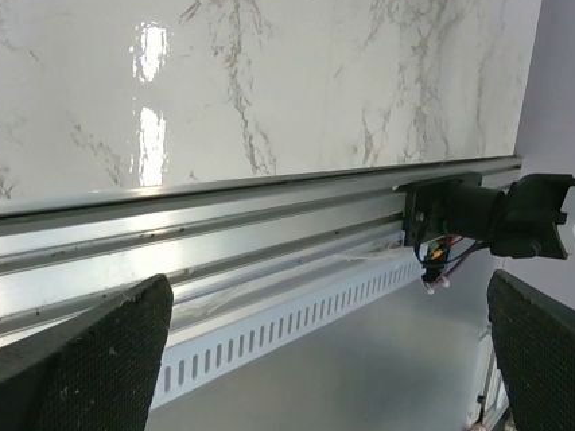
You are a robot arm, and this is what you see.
In the real scene, the spot at <249, 96> and the spot at <564, 193> are separated by 34.2 centimeters, point to point.
The depth of the spot at <463, 309> is 76.9 centimeters.
The direct distance between the spot at <205, 187> and the spot at <481, 151> works out to 47.8 centimeters.
Taking depth into account, the spot at <463, 309> and the spot at <228, 260> are 52.1 centimeters apart.
The spot at <481, 151> lies at roughly 69.1 centimeters from the camera.
Seen from the camera, the spot at <228, 260> lies at a depth of 36.0 centimeters.
The distance from the camera to the spot at <205, 187> is 33.5 centimeters.
